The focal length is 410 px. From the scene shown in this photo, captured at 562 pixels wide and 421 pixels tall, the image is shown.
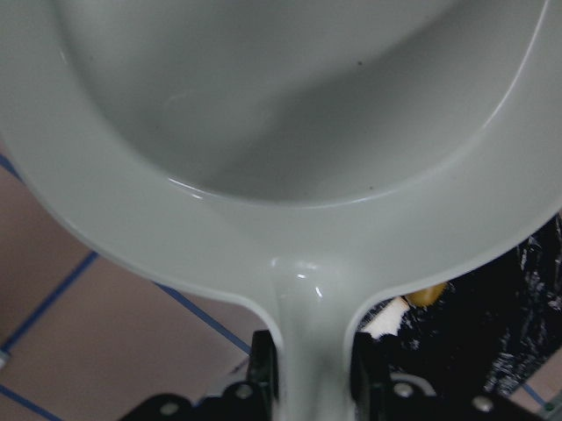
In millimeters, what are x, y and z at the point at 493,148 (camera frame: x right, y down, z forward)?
(85, -25, 164)

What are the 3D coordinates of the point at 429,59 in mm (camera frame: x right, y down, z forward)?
(62, -64, 173)

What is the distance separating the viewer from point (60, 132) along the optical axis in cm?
14.9

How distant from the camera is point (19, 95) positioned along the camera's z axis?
0.138 m

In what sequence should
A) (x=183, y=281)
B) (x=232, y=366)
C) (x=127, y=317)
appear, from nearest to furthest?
(x=183, y=281) < (x=127, y=317) < (x=232, y=366)

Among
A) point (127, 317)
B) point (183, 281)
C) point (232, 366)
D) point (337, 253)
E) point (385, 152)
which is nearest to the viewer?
point (183, 281)

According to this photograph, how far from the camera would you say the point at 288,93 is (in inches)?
7.22

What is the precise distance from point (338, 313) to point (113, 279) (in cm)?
40.1

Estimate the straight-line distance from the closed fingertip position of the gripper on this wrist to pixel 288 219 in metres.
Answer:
0.057

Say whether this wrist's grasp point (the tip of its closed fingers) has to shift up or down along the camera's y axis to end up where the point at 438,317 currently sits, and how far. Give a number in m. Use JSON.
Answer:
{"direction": "down", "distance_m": 0.073}

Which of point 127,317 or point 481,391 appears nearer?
point 127,317

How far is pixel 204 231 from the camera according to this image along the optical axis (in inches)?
6.46

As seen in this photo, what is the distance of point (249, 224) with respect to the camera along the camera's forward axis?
0.174m

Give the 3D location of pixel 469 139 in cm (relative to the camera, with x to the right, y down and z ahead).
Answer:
(7.9, -3.0, 17.3)

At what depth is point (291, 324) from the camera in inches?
5.62

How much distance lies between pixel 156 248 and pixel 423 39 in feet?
0.451

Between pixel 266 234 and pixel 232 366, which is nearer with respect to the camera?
pixel 266 234

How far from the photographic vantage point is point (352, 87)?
181 mm

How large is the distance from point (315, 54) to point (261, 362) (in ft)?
0.417

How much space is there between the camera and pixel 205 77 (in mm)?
178

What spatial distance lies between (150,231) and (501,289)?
0.474 metres

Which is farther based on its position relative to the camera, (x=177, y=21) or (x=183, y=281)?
(x=177, y=21)

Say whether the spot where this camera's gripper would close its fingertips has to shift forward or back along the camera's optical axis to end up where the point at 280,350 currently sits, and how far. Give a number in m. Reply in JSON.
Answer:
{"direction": "back", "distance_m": 0.025}

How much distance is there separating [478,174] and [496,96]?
35 millimetres

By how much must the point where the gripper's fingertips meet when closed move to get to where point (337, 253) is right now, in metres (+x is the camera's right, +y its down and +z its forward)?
(0.010, -0.041, 0.003)

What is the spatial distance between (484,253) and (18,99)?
0.167m

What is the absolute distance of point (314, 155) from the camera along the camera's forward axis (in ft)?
0.616
